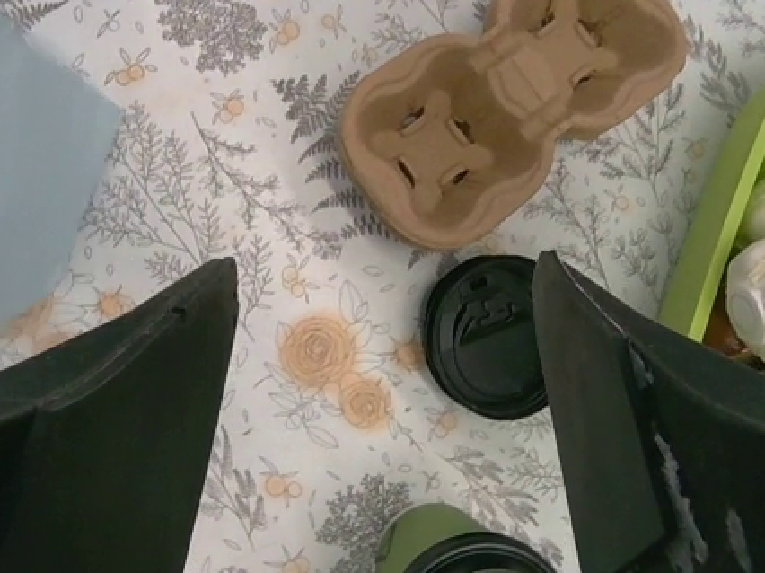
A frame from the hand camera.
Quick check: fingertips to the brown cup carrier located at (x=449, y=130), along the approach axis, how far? Approximately 216 millimeters
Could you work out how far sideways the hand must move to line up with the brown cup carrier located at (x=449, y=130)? 35 millimeters to the right
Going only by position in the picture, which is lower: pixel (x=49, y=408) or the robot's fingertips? Pixel (x=49, y=408)
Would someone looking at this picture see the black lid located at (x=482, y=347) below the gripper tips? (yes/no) Yes
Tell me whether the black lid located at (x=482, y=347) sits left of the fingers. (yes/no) No
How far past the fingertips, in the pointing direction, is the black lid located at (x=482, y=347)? Approximately 108 millimeters
